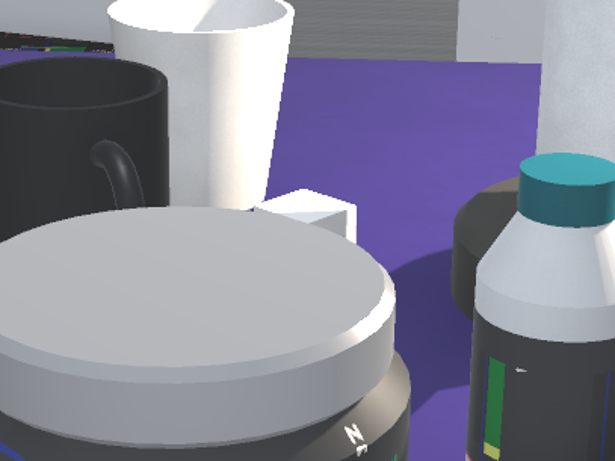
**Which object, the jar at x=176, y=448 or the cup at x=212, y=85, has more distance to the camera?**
The cup.

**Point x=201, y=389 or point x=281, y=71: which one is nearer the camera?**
Point x=201, y=389.

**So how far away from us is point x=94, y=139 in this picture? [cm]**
63.1 centimeters.

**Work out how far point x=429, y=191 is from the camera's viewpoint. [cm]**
82.4 centimeters.

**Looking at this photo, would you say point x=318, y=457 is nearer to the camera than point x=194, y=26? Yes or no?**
Yes.

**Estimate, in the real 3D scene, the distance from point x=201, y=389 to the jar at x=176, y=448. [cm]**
1.2 centimeters.

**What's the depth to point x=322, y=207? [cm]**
71.3 centimeters.

